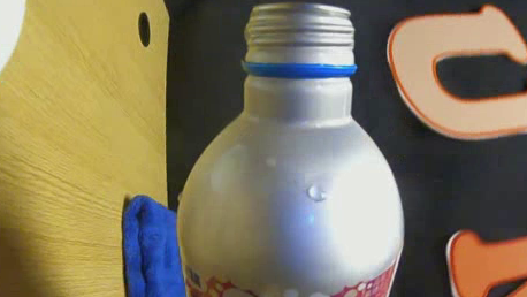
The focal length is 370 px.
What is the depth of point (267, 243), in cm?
7.7
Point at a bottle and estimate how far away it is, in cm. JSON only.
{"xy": [290, 221], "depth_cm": 7.8}
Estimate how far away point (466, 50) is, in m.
0.470
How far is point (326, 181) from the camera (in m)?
0.081
